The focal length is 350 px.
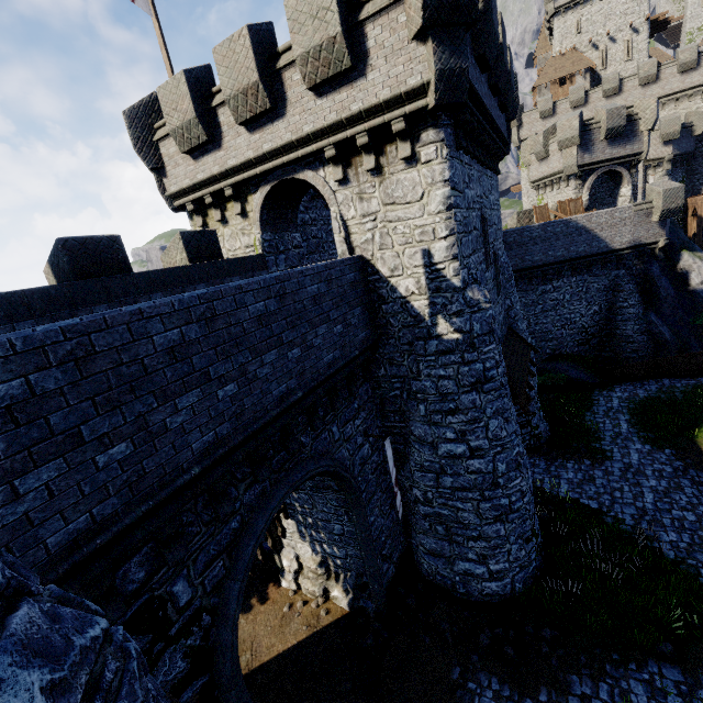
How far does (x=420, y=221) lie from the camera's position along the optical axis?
9359 millimetres

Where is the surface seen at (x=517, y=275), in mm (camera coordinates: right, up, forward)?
(10963, 5029, 23156)

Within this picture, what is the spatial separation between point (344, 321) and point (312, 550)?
8413 millimetres

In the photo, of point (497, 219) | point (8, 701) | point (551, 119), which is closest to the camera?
point (8, 701)

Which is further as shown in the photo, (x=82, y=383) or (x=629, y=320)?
(x=629, y=320)

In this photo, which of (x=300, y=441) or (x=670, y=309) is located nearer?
(x=300, y=441)

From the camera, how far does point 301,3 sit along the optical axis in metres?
8.05

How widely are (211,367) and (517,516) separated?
10.1 m

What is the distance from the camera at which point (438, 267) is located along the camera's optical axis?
31.3 ft

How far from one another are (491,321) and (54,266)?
1089 cm

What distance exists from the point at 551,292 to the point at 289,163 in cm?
2070

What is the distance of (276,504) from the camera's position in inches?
283

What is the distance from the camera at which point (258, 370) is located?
6586 mm

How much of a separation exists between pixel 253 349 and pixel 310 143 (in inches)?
259

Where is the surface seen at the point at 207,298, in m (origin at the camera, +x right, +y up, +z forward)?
(-2.33, 0.86, 5.67)

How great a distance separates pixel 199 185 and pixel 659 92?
48209 mm

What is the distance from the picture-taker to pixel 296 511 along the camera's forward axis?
39.3ft

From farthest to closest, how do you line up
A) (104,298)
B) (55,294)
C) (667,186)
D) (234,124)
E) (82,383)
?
(667,186) → (234,124) → (104,298) → (55,294) → (82,383)

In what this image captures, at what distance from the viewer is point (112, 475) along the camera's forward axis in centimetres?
438

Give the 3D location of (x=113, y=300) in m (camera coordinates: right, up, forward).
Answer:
(-5.29, 1.14, 7.82)

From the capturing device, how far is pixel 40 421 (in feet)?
12.4

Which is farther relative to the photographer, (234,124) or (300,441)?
(234,124)

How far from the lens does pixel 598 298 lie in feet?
79.2
